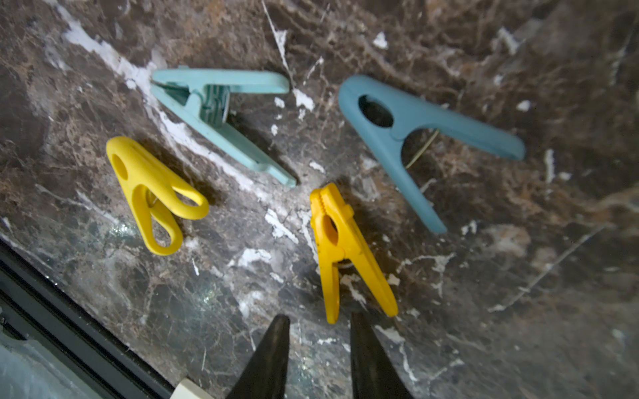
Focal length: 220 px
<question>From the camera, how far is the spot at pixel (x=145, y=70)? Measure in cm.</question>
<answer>10.7</answer>
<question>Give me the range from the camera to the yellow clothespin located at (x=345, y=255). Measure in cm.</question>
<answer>8.8</answer>
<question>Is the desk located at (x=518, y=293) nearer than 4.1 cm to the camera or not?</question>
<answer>no</answer>
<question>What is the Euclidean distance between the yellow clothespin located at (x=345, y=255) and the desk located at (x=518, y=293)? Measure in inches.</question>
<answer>2.6</answer>
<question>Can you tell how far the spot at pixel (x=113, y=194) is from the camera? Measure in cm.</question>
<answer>13.0</answer>
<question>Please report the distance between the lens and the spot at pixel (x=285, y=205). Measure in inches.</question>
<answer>4.1</answer>
